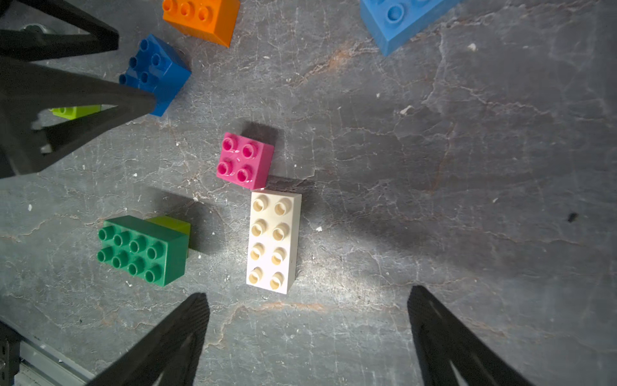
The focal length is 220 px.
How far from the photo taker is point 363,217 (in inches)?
5.91

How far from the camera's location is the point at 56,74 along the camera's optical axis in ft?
0.37

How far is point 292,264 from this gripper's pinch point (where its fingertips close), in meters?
0.06

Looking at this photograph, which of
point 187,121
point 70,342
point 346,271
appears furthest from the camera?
point 70,342

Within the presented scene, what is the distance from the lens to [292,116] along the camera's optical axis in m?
0.16

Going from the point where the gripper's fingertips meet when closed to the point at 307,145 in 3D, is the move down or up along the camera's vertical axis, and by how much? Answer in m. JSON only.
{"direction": "up", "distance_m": 0.079}

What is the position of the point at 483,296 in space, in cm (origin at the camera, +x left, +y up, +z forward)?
(-11.1, -6.3, 13.3)

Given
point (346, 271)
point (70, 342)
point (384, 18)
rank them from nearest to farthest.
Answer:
point (384, 18), point (346, 271), point (70, 342)

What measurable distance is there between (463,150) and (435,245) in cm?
5.8

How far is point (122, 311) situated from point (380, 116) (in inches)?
11.71

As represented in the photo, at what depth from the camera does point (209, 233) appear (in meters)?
0.19

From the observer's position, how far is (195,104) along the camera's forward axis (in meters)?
0.18

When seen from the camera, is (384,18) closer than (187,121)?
Yes

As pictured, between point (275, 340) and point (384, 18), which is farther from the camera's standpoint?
point (275, 340)

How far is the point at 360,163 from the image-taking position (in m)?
0.15

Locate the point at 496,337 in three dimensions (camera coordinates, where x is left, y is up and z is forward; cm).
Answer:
(-11.8, -8.6, 13.2)

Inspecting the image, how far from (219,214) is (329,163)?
3.98 inches

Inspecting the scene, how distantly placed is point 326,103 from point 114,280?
26.4 cm

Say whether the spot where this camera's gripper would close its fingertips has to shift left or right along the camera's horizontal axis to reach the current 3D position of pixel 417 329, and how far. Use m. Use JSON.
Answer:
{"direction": "right", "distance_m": 0.047}

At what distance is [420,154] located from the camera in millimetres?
138

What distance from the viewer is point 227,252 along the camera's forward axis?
183mm

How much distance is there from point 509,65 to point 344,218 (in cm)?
12.7

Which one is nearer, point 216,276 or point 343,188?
point 343,188

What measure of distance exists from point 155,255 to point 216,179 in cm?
6.7

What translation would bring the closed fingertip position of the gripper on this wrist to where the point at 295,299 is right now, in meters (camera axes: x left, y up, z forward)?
(0.007, -0.031, 0.073)

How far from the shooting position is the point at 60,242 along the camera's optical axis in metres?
0.24

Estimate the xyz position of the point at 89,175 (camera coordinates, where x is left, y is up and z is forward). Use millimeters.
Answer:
(222, 10, 223)
